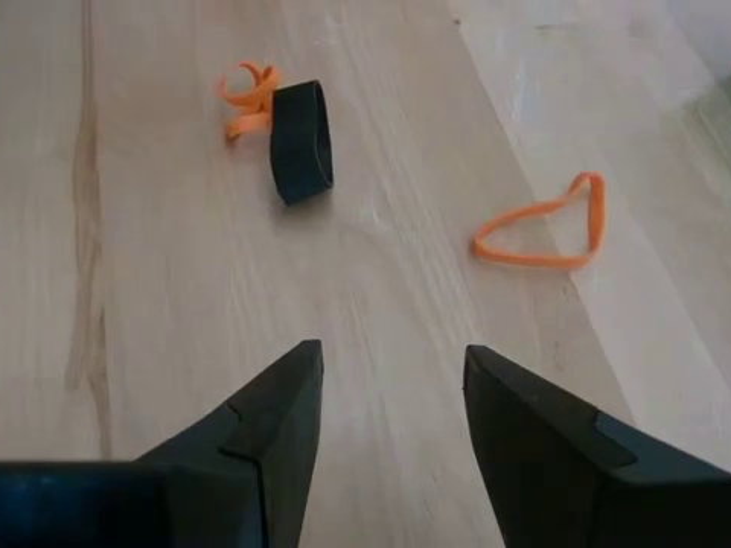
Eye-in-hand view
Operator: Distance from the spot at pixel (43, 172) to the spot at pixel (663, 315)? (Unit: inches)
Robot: approx. 10.5 inches
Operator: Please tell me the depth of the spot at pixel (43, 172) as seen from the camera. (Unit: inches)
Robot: approx. 7.9 inches
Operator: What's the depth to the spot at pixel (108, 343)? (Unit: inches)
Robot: approx. 6.9 inches
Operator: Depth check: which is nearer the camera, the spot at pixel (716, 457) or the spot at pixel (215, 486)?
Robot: the spot at pixel (215, 486)
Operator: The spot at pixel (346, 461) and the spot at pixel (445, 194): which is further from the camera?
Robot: the spot at pixel (445, 194)
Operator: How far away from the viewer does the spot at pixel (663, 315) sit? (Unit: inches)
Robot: approx. 8.4 inches
